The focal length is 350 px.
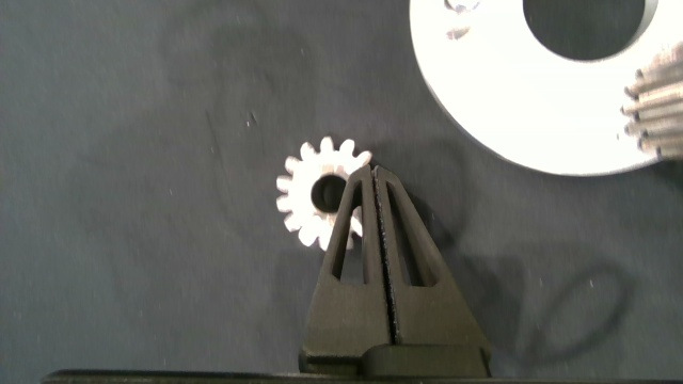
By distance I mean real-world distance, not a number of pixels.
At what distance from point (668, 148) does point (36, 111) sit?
27.6cm

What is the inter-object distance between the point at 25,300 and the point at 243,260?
0.370ft

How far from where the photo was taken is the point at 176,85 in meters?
0.16

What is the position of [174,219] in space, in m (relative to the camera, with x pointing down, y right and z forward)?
(0.013, -0.078, 0.161)

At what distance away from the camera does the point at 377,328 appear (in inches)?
2.76

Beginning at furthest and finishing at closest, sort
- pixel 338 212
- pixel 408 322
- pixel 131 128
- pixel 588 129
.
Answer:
pixel 131 128, pixel 588 129, pixel 338 212, pixel 408 322

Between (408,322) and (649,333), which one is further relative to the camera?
(649,333)

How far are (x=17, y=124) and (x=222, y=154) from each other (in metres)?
0.10

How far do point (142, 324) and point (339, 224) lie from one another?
0.13 m

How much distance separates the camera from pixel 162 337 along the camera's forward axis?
0.17 m

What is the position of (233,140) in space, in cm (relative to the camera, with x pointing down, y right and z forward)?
(-2.3, -4.9, 15.8)

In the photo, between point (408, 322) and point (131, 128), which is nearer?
point (408, 322)

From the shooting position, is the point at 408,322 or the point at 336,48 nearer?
the point at 408,322

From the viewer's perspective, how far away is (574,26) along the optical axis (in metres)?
0.14

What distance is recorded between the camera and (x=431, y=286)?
7.9 cm

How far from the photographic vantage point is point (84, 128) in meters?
0.16

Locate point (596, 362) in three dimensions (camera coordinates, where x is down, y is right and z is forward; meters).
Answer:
(0.075, 0.111, 0.150)

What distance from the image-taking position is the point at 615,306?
0.487 feet

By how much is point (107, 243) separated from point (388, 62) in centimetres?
15.6

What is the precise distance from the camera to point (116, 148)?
0.530 feet

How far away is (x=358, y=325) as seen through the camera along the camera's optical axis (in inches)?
2.77

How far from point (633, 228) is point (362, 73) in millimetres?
135

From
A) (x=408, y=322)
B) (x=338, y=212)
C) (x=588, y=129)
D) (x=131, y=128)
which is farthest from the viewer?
(x=131, y=128)
